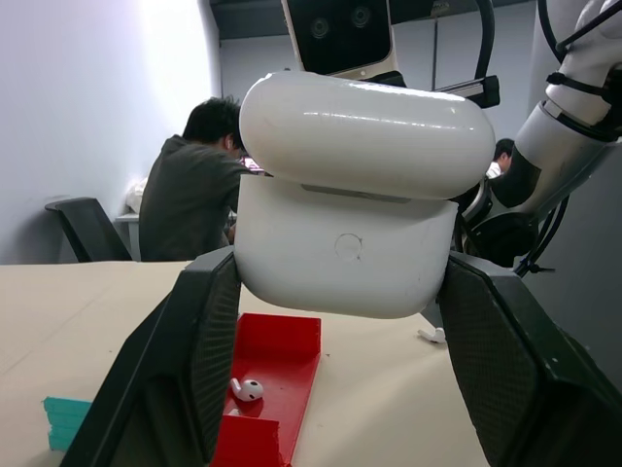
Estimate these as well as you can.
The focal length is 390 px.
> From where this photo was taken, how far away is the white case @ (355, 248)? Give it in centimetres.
About 8.8 centimetres.
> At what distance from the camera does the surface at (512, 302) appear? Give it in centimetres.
About 6.8 centimetres.
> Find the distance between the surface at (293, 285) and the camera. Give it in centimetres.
About 9.0 centimetres.
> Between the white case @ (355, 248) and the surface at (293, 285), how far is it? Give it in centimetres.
About 1.7 centimetres.
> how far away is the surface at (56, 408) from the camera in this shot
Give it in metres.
About 0.243 metres.
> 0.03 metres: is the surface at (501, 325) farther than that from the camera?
Yes.
